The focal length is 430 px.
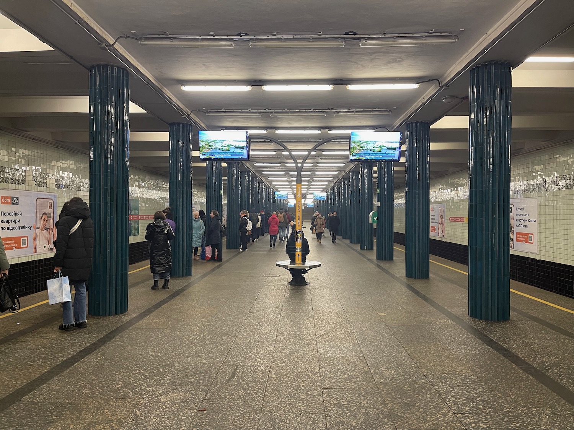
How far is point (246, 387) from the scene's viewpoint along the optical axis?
3.57 m

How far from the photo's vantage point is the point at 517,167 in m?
10.7

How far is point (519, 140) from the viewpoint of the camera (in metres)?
9.66

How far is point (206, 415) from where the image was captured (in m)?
3.07

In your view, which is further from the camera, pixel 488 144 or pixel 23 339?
pixel 488 144

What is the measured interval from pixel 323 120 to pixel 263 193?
71.1 feet

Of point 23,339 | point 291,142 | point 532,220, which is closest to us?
point 23,339

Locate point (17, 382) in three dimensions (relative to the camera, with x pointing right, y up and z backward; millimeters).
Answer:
(-2322, -1445, -3686)

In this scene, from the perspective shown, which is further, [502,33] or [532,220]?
[532,220]

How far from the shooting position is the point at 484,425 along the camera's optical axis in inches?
116

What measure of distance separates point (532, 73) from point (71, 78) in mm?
7311

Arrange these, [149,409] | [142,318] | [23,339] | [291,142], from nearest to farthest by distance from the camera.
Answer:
[149,409] < [23,339] < [142,318] < [291,142]

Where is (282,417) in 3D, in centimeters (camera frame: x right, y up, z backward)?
(-3, -144, -305)

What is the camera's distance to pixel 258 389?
3537 millimetres

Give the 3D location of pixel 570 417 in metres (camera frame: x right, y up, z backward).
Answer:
(2.04, -1.45, -3.07)

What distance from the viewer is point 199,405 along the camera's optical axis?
3.24 meters

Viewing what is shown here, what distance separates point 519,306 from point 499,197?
210 cm

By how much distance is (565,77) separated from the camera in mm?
6590

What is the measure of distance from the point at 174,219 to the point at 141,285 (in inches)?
69.8

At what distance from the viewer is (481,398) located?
339 cm

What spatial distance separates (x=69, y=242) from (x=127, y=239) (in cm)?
115

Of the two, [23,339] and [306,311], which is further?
[306,311]

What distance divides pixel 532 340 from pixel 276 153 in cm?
1216
